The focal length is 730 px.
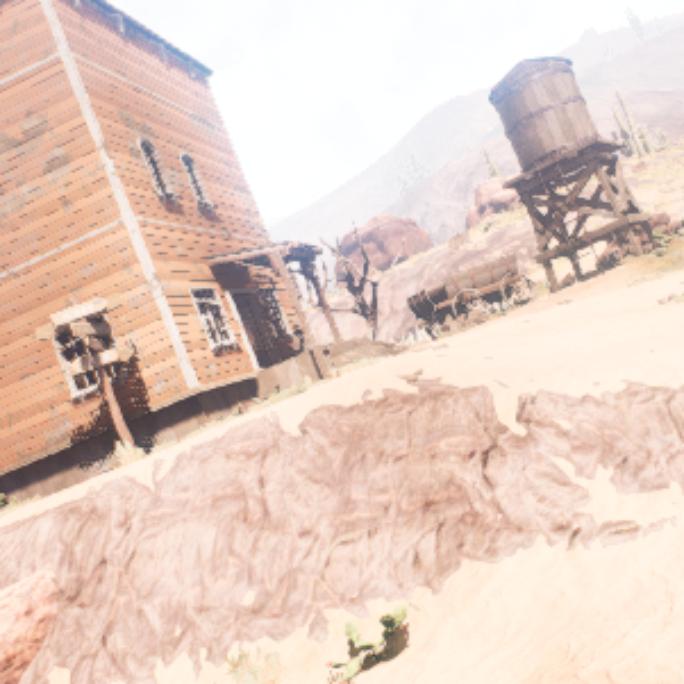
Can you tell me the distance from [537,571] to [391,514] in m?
1.99

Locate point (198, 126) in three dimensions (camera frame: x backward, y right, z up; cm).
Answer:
(-2233, -413, 657)

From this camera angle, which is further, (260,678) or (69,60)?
(69,60)

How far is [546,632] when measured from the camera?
5.53 meters

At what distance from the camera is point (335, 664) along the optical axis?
6409mm

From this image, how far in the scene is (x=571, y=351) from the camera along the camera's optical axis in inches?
380

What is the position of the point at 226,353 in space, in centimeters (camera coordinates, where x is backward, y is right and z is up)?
(-1833, -265, -19)

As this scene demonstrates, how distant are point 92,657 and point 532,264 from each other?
85.2ft

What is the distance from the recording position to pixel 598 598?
5634 mm

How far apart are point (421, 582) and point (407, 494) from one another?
1.10 m

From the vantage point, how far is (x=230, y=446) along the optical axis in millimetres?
10294

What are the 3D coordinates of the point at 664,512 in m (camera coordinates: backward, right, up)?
(-6.28, 2.91, -1.52)

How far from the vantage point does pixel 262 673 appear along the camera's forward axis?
23.9 ft

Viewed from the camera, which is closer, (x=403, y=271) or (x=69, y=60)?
(x=69, y=60)

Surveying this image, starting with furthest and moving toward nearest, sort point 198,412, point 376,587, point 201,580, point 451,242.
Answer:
1. point 451,242
2. point 198,412
3. point 201,580
4. point 376,587

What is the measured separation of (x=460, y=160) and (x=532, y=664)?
7419 centimetres

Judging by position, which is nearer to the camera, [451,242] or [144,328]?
[144,328]

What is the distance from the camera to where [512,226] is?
35.8 metres

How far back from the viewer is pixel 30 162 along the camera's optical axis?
56.5 feet

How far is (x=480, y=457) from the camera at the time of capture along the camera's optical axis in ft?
26.1

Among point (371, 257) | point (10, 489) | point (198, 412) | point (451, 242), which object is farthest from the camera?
point (371, 257)

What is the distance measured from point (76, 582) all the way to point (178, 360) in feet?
22.5

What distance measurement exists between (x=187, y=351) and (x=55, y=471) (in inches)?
161
